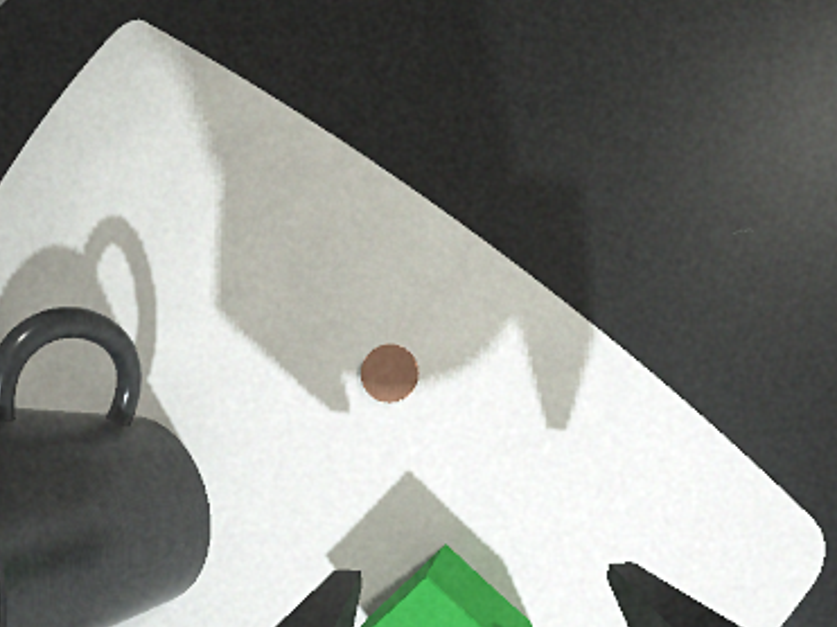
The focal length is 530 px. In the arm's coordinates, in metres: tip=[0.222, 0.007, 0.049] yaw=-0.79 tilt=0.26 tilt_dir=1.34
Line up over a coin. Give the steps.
Coin: at (389, 373)
Going straight down, the gripper lands at: (496, 529)
Gap right in the image ~ -0.036 m
Gap up in the image ~ 0.054 m
Image right, in the arm's axes = (cos(yaw), sin(yaw)) = (cos(-0.79), sin(-0.79)) = (0.704, -0.710)
Image up, in the arm's axes = (-sin(yaw), cos(yaw)) = (0.710, 0.704)
Move = gap right * image right + gap up * image up = -0.036 * (0.704, -0.710) + 0.054 * (0.710, 0.704) = (0.013, 0.064) m
Goal = tip + move = (0.222, 0.007) + (0.013, 0.064) = (0.235, 0.071) m
Distance to move = sqrt(0.013**2 + 0.064**2) = 0.065 m
Lined up already (within 0.02 m)? 0.065 >= 0.02, so no
